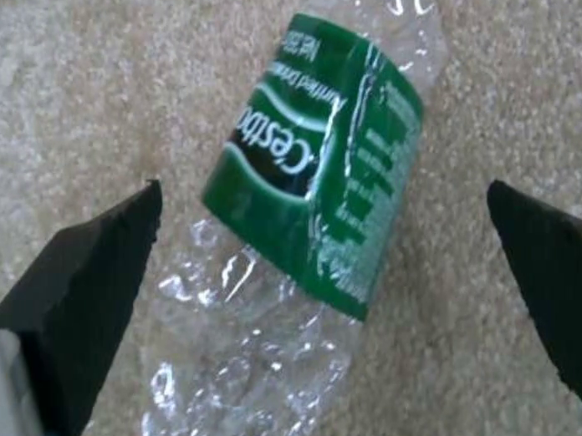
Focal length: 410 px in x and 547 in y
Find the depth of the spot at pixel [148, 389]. Around 0.147 m.
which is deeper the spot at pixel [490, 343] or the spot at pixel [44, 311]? The spot at pixel [490, 343].
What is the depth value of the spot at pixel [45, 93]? Around 0.191 m.
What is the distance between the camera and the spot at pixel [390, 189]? Around 0.113 m.
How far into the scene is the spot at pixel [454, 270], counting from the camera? Around 0.139 m.
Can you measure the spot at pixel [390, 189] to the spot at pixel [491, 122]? Around 0.064 m.
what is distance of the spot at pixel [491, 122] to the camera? Around 0.151 m.
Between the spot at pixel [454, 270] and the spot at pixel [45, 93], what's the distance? Around 0.189 m.
